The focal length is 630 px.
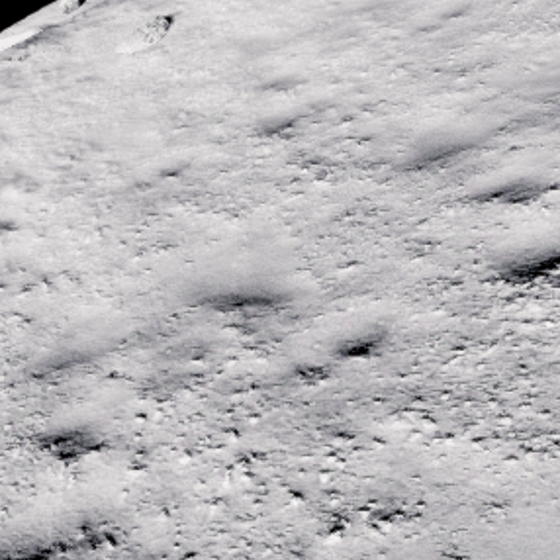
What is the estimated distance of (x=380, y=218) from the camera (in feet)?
19.7

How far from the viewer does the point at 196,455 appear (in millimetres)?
4084

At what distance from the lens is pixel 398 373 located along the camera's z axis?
167 inches

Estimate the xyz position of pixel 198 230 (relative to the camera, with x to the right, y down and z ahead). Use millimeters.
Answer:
(-896, -497, 6800)

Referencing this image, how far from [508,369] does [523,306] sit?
604 millimetres

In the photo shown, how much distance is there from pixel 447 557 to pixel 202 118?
7001mm

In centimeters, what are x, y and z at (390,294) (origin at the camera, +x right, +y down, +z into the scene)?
(83, 15, 501)

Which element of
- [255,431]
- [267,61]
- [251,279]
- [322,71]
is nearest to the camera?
[255,431]

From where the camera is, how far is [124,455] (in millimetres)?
4279

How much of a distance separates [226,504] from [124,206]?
467 centimetres

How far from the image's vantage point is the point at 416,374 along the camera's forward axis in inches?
165

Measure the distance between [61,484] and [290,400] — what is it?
1754 mm

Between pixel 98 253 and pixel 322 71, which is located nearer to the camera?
pixel 98 253

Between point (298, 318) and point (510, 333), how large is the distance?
1.57 m

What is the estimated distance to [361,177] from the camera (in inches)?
267

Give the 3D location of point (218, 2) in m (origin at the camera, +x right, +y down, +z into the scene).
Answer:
(-1.17, -4.73, 11.83)

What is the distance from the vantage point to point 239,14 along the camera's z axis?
36.5 ft

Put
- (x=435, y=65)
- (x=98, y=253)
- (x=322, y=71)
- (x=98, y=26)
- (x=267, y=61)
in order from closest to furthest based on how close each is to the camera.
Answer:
(x=98, y=253)
(x=435, y=65)
(x=322, y=71)
(x=267, y=61)
(x=98, y=26)

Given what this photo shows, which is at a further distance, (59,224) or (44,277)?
(59,224)

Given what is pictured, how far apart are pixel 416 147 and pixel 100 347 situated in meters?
3.79

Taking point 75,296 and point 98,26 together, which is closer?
point 75,296

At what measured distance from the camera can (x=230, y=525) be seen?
11.6 ft

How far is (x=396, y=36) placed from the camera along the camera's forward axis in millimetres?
8894
